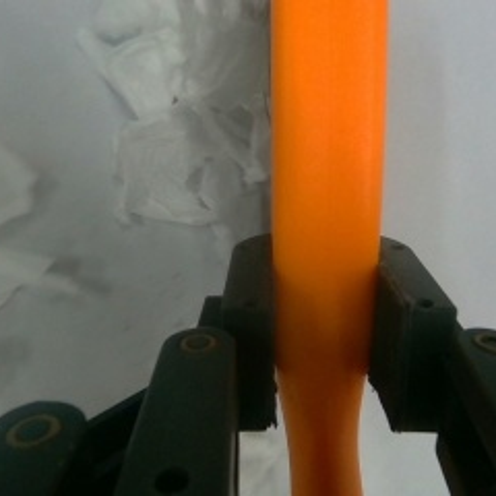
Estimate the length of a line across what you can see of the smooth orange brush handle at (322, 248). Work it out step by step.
Actual size ≈ 2.1 cm
Edges: (273, 248), (377, 248)
Size in the image = 377 - 273 = 104 px
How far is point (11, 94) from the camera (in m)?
0.140
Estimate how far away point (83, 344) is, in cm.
15.2
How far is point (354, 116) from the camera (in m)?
0.083
